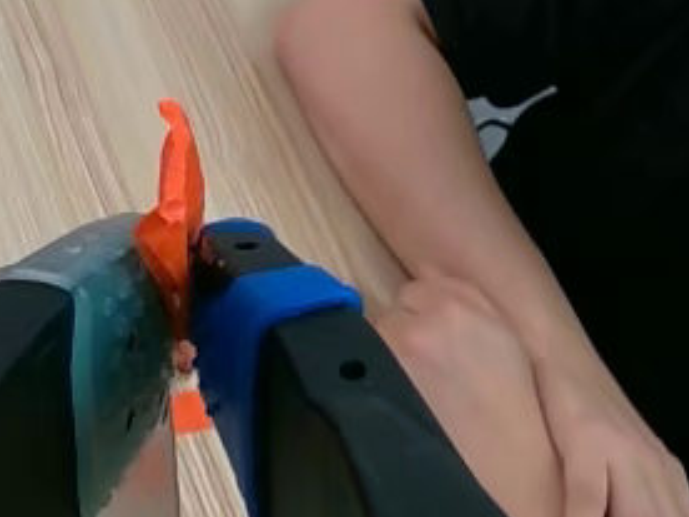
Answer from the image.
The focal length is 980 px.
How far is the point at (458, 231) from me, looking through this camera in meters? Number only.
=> 0.546
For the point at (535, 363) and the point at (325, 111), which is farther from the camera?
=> point at (325, 111)
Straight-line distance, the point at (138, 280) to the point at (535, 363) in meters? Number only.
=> 0.416
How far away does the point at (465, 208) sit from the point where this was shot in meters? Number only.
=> 0.549
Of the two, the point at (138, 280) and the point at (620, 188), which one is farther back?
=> point at (620, 188)
